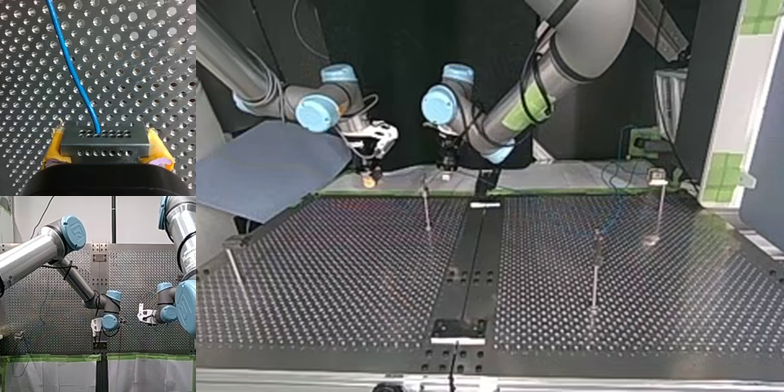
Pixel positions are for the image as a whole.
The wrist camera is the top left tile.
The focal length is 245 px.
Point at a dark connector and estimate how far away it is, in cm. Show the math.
Pixel: (105, 138)
Edges: (61, 142), (149, 143)
Size in pixels = sqrt((149 - 61)^2 + (143 - 142)^2) = 88 px
Real size ≈ 4.0 cm
Depth = focal length * real size / size in pixels = 245 * 4.0 / 88 = 11.1 cm
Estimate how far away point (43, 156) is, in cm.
38.5
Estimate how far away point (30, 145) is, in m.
0.382
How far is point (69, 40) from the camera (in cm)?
29.7
